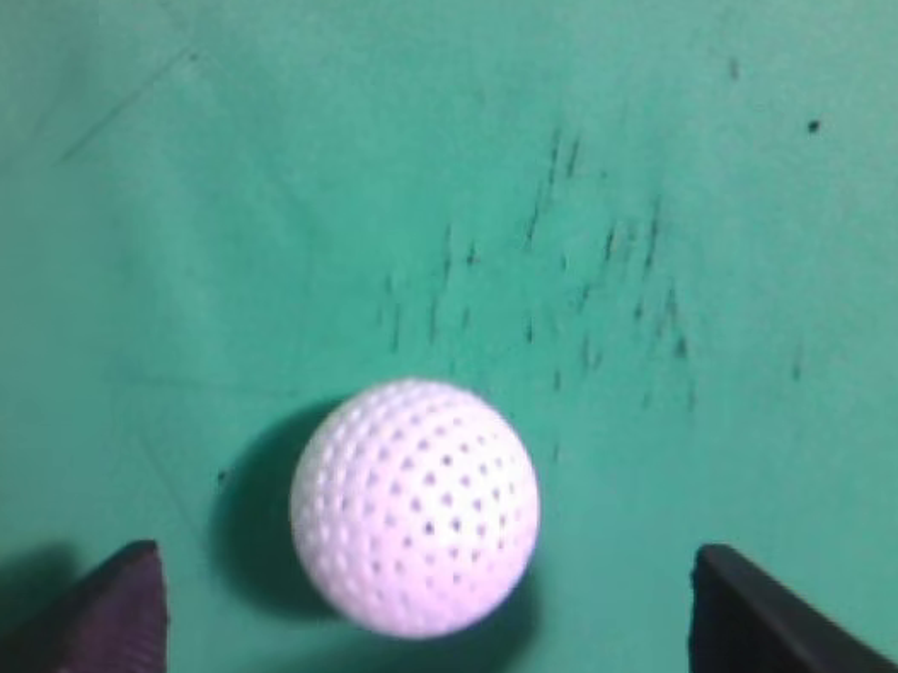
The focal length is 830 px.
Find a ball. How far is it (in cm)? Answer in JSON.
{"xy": [416, 491], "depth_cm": 12.6}
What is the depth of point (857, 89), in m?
0.155
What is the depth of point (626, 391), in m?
0.165
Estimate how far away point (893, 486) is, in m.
0.170
